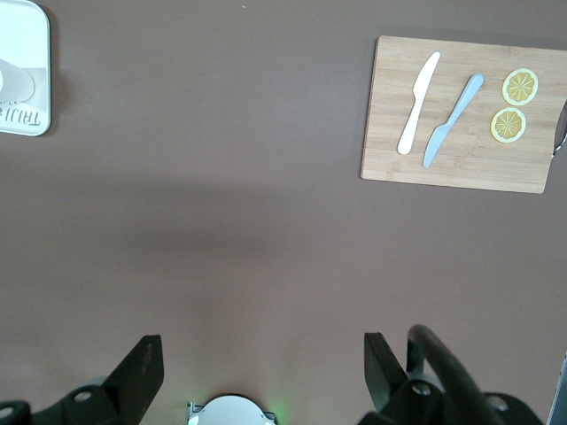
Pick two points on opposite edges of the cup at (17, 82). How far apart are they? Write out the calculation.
Physical size ≈ 5.8 cm
Edges: (17, 66), (17, 101)
Size in the image = 101 - 66 = 35 px
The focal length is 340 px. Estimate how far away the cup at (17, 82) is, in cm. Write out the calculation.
Distance from the camera = focal length · physical size / size in the image = 340 · 5.8 / 35 = 56.3 cm
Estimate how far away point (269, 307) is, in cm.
67.8
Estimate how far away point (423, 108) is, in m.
0.586
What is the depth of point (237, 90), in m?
0.597
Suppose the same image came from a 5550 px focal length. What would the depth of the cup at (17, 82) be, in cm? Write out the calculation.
Distance from the camera = focal length · physical size / size in the image = 5550 · 5.8 / 35 = 919.7 cm
